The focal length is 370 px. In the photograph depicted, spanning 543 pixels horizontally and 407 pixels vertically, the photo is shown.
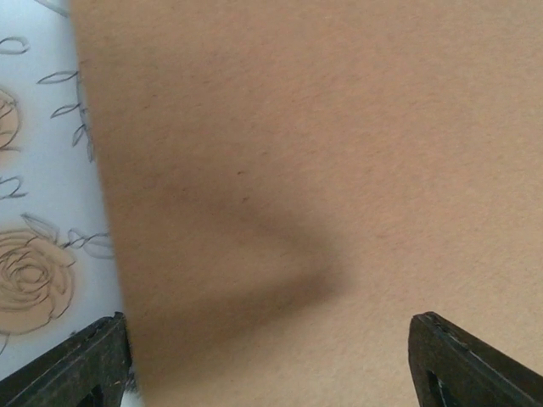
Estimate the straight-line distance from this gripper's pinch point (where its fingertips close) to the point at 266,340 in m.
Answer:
0.018

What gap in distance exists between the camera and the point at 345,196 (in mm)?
118

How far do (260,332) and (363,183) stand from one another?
0.057 meters

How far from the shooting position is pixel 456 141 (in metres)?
0.131

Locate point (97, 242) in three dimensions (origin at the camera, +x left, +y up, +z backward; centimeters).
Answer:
(4.6, -1.0, -9.6)

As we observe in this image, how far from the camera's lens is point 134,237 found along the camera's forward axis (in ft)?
0.323

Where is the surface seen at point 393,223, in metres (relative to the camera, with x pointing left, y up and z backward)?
(-0.041, -0.007, -0.124)

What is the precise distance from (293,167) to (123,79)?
54mm

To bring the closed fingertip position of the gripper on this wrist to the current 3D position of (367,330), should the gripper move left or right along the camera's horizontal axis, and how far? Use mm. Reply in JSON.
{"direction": "right", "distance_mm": 33}

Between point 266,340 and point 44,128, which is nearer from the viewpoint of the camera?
point 44,128

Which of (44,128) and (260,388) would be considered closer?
(44,128)

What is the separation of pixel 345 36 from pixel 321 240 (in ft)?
0.213

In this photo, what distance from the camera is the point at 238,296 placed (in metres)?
0.108

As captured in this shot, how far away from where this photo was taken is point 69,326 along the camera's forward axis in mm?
94

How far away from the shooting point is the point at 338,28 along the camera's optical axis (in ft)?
0.379

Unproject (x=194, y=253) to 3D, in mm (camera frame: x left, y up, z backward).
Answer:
(22, -14, -104)

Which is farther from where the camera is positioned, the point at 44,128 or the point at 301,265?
the point at 301,265

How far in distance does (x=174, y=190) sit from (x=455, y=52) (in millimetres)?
108

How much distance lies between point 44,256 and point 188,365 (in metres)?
0.049

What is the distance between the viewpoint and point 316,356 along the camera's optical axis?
4.61 inches

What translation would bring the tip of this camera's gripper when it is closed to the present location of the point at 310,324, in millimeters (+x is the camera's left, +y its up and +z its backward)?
(-13, -4, -21)

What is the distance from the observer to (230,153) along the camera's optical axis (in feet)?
0.348

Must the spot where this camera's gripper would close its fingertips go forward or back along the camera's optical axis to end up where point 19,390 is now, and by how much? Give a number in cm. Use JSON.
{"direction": "back", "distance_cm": 3.8}

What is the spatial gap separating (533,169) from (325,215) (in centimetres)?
9.0

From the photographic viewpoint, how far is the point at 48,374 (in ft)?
0.206
